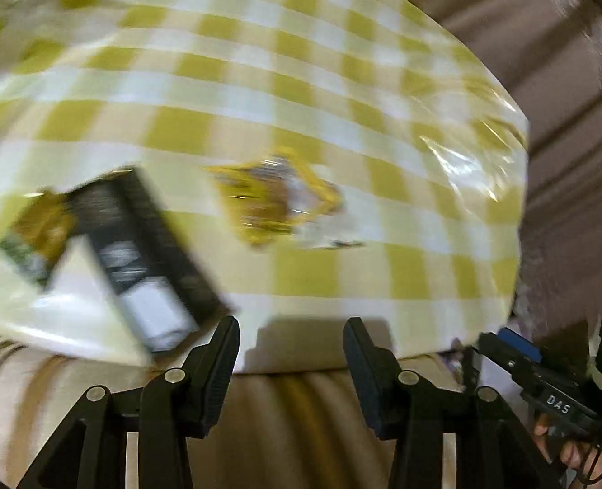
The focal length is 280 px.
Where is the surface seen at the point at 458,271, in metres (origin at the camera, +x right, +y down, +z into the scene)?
(0.194, 0.032, 0.305)

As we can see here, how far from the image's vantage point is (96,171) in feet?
0.558

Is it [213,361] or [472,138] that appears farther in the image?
[472,138]

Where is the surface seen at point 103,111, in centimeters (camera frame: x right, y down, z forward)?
(-18.1, -12.5, 19.0)

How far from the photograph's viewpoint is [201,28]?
0.285m

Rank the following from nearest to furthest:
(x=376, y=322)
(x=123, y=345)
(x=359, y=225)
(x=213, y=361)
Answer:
(x=213, y=361) < (x=123, y=345) < (x=376, y=322) < (x=359, y=225)

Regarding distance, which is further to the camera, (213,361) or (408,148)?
(408,148)

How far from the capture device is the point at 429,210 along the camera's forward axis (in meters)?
0.323

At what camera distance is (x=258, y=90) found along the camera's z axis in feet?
0.916

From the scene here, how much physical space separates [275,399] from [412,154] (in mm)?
353

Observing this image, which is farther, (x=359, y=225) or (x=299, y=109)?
(x=299, y=109)

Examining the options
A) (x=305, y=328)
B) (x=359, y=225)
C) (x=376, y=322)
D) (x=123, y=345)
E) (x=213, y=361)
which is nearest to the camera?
(x=213, y=361)

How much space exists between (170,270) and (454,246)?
0.321m

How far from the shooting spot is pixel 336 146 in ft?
0.959

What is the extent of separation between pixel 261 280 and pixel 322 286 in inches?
1.94

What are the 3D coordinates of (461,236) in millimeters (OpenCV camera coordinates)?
(220, -12, 338)

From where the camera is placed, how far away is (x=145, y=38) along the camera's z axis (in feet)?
0.803

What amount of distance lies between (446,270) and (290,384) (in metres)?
0.226

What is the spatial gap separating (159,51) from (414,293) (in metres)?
0.397

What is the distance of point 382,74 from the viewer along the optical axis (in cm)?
38.9

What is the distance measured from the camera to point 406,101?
39.6cm

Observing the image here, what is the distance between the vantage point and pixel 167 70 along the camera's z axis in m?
0.239

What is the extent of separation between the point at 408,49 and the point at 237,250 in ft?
1.574
